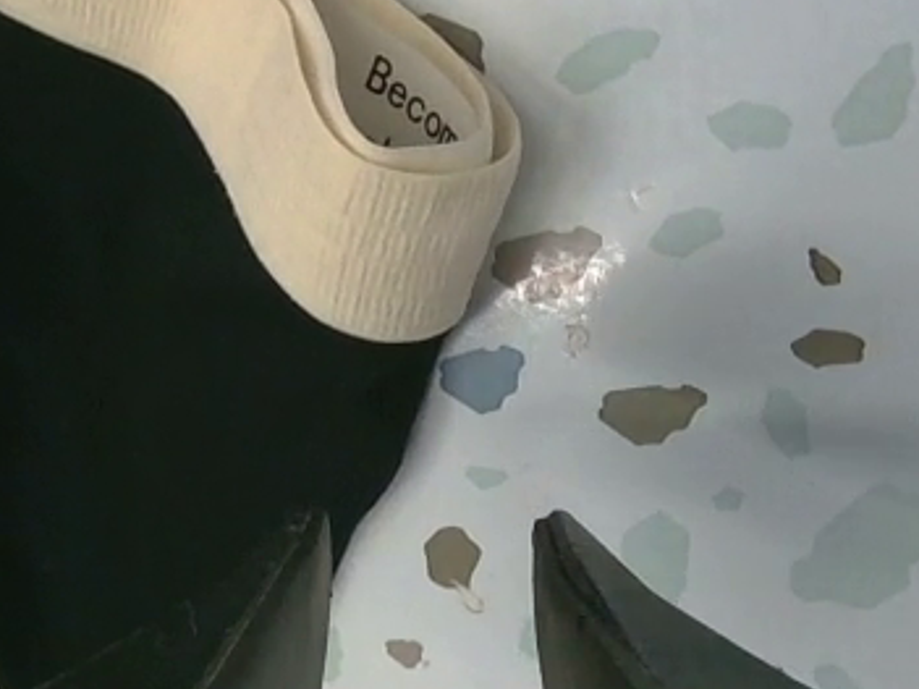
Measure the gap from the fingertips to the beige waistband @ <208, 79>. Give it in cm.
The beige waistband @ <208, 79> is located 8.6 centimeters from the end effector's fingertips.

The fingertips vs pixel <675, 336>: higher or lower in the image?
The fingertips are lower in the image.

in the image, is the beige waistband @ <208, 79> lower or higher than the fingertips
In the image, the beige waistband @ <208, 79> appears higher than the fingertips.

